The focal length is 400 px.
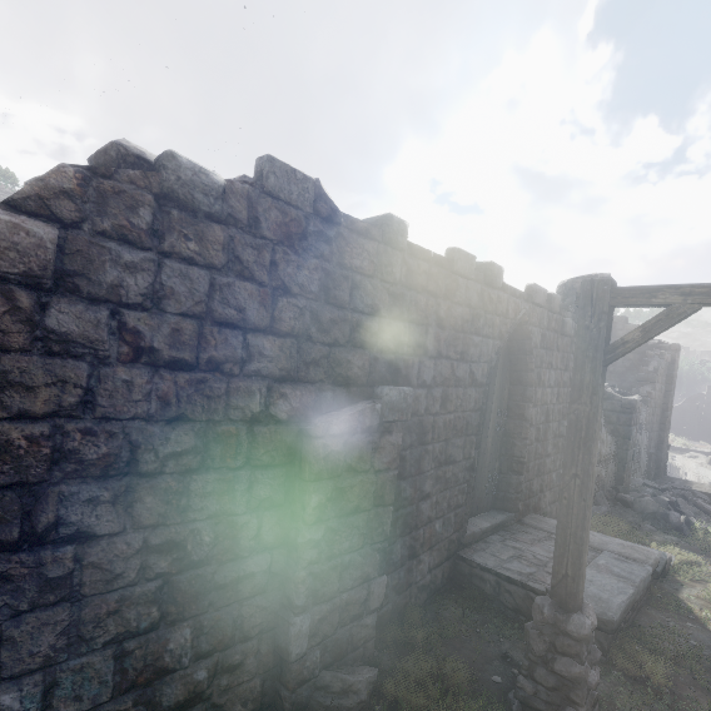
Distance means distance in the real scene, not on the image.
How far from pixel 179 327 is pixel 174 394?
1.73 ft

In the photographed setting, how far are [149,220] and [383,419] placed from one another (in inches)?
113

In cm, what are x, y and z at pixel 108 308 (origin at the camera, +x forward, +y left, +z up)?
(283, 170, 32)

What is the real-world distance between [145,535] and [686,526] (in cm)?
1429

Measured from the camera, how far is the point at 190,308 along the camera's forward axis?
323 centimetres

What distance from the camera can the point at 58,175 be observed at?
105 inches

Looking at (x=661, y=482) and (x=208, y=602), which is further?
(x=661, y=482)

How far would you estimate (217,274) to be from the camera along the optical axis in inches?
132

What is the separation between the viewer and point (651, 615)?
253 inches

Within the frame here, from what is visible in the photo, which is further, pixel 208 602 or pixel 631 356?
pixel 631 356

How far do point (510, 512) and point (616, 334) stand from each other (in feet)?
63.9

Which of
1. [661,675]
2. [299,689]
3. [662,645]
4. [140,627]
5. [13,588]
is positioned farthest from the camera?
[662,645]

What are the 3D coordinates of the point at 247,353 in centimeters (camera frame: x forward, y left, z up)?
(359, 95, 1)

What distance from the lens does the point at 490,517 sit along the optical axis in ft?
25.6

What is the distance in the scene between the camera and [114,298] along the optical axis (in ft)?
9.37

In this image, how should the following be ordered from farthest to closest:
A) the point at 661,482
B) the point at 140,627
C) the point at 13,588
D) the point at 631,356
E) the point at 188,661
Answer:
the point at 631,356 → the point at 661,482 → the point at 188,661 → the point at 140,627 → the point at 13,588

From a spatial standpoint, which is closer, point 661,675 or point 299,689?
point 299,689

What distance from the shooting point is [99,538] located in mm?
2839

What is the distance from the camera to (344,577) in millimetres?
4272

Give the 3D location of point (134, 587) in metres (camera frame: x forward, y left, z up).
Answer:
(3.01, 1.67, -1.76)

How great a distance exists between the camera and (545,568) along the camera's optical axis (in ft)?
20.9

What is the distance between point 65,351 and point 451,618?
19.8 ft

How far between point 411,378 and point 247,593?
9.94 ft
